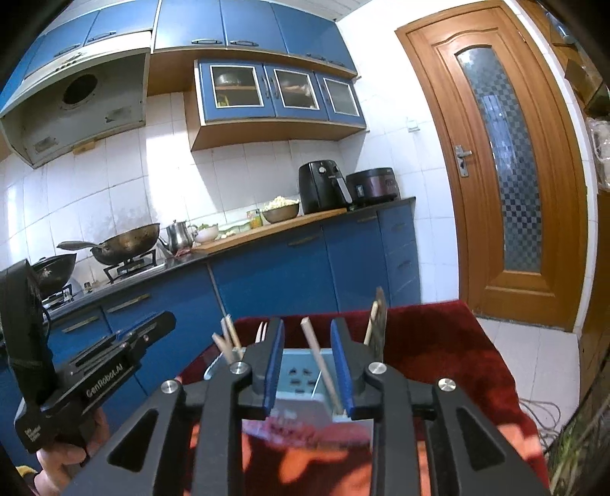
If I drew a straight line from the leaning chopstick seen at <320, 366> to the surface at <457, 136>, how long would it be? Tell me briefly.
Roughly 137 cm in a straight line.

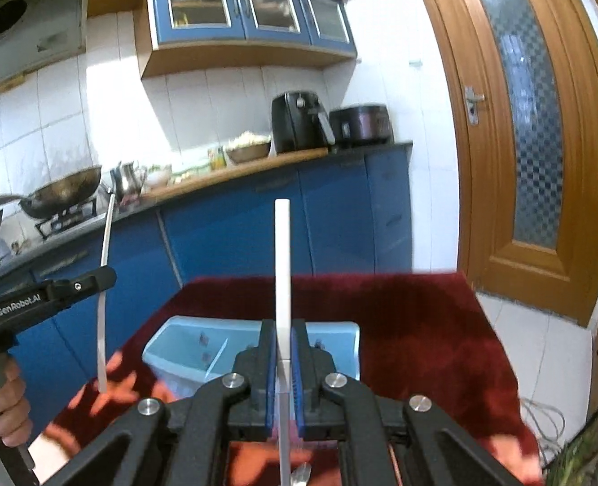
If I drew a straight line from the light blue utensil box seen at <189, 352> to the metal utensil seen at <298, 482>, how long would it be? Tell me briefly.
Roughly 18 cm in a straight line.

